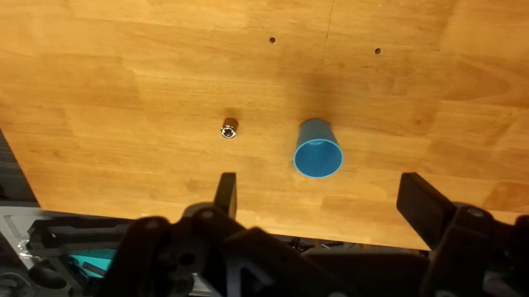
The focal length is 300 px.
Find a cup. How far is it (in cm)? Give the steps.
Pixel: (318, 155)
Edge pixels: (314, 177), (325, 121)
Span in the image = sqrt((325 - 314)^2 + (177 - 121)^2) = 57 px
Physical span: about 9.8 cm
Distance = focal length * physical span / span in the image = 300 * 9.8 / 57 = 51.6 cm
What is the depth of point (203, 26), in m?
0.46
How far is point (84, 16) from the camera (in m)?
0.47
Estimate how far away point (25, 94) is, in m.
0.56
